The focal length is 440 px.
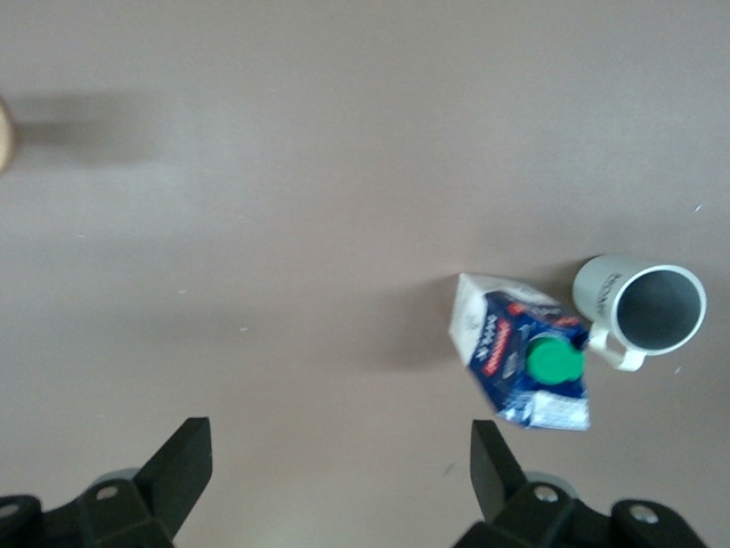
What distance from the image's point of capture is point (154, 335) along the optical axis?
0.526 metres

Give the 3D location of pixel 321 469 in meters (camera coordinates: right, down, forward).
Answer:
(-0.060, 0.239, 0.551)

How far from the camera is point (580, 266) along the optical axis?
19.26 inches

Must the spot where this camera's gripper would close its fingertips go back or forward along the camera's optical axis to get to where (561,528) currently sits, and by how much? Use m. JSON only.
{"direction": "back", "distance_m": 0.070}

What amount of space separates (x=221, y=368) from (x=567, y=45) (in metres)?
0.520

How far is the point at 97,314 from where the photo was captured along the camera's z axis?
524 mm

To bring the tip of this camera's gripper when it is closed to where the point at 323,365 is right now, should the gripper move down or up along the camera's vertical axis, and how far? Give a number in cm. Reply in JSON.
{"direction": "down", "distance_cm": 4.1}

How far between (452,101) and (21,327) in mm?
570

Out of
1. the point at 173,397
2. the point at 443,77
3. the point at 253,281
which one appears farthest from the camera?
the point at 173,397

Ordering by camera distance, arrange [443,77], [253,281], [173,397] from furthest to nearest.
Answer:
[173,397]
[253,281]
[443,77]

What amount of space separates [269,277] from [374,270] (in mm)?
120

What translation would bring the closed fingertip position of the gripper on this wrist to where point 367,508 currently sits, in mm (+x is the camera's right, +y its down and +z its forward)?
(9, 230, 396)

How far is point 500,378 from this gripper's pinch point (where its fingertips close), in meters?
0.203

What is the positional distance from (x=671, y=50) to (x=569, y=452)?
455 millimetres

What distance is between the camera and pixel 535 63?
0.452 meters

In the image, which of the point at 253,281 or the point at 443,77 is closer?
the point at 443,77

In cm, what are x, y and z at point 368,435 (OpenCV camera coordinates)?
(0.0, 19.1, 53.9)

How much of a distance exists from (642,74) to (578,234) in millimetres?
172

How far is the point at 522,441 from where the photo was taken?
0.533 meters

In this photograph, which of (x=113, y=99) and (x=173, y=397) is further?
(x=173, y=397)

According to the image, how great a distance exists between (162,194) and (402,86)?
28.9cm

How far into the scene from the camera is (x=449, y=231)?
0.488 metres

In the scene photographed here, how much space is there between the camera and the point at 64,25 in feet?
1.521

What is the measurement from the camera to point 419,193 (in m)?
0.482

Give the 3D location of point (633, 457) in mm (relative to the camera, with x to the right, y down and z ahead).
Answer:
(321, 216, 531)

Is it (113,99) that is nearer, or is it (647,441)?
(113,99)

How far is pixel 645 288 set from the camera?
0.468 m
